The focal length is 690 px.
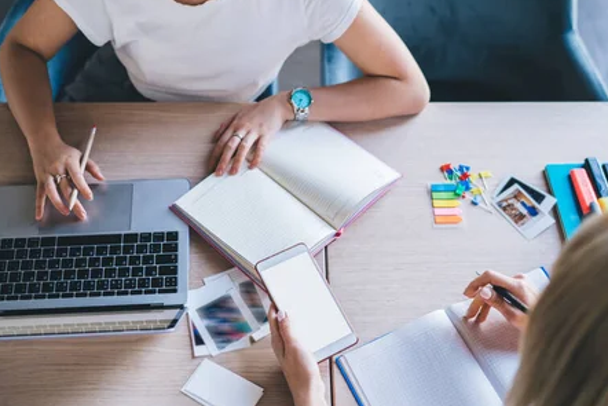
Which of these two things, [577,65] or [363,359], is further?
[577,65]

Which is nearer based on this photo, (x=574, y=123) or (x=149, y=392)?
(x=149, y=392)

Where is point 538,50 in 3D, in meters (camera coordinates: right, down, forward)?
(0.59, -0.38, 1.72)

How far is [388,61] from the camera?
1.42 meters

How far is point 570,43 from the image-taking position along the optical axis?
167 centimetres

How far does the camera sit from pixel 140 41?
142 cm

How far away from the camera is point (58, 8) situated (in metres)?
1.33

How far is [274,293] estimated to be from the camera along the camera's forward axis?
115cm

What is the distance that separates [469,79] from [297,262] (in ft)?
2.92

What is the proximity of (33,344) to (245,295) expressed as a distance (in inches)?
13.9

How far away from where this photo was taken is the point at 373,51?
55.6 inches

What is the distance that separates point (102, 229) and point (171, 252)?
0.44 feet

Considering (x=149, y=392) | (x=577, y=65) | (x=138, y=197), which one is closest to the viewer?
(x=149, y=392)

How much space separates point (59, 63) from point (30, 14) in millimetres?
288

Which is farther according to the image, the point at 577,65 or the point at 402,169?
the point at 577,65

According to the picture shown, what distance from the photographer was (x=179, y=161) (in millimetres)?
1353

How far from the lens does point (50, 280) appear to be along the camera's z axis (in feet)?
3.82

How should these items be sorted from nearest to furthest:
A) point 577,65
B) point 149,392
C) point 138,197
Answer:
point 149,392, point 138,197, point 577,65

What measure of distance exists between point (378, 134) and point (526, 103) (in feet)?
1.10

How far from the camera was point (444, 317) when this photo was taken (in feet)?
3.82

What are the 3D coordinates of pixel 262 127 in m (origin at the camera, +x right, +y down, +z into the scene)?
(-0.08, -0.15, 1.36)

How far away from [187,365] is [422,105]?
2.35 ft

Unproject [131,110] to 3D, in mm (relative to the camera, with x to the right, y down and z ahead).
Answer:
(-358, -191, 1418)
